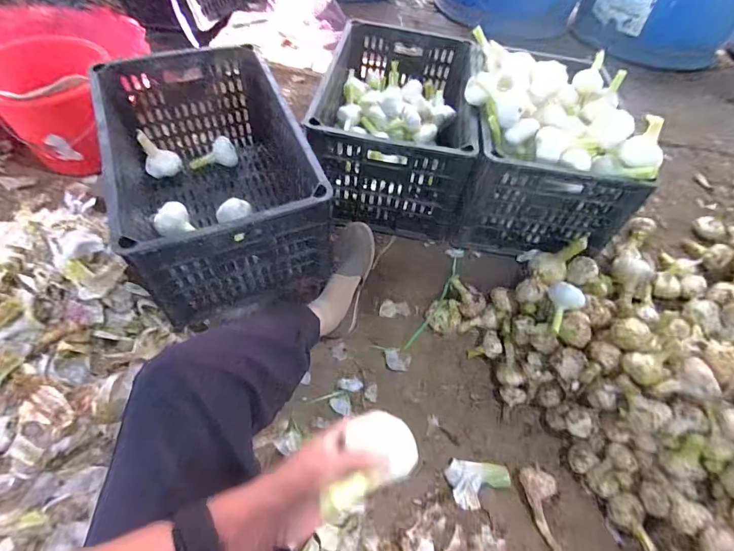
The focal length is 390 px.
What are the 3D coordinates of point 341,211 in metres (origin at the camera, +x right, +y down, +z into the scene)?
(-0.052, -0.128, 0.785)

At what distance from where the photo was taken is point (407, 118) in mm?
837

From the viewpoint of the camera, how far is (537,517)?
0.65 metres

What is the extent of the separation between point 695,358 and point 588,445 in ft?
0.73

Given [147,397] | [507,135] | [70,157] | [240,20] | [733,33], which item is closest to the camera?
[147,397]

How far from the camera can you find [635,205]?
700mm

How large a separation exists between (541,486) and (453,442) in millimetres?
154

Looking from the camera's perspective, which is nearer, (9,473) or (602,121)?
(9,473)

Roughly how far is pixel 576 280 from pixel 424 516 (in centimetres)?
50.8

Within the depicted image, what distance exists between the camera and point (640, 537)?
2.028 feet

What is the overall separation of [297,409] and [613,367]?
555 mm

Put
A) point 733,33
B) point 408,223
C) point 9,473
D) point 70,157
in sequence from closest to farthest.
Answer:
1. point 9,473
2. point 408,223
3. point 70,157
4. point 733,33

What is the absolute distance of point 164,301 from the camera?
23.80 inches

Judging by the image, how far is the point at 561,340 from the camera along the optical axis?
0.69 m

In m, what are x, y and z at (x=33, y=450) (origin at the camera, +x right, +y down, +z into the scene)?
(-0.469, 0.246, 0.548)

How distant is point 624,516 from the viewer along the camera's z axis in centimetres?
64.5

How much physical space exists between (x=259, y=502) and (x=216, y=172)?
2.326ft

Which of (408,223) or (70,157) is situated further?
(70,157)

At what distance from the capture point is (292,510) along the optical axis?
311 millimetres

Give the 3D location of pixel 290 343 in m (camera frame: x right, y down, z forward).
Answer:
(-0.112, 0.099, 0.567)

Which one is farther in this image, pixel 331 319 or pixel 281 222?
pixel 331 319

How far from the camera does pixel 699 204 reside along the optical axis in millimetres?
1005

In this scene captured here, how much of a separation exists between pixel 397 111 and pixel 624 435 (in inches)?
29.23
